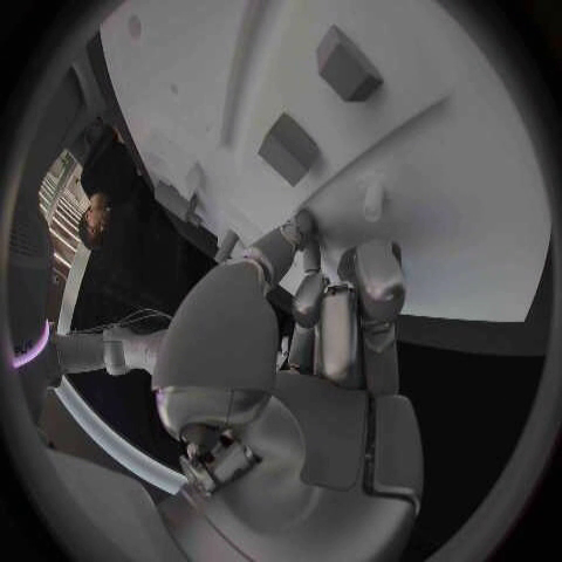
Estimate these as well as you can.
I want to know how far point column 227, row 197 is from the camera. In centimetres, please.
16
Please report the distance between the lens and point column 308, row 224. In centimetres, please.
11
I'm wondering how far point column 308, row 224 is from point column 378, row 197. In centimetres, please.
6
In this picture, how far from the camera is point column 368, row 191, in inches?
3
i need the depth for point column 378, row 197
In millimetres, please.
66
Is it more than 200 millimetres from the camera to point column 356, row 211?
No
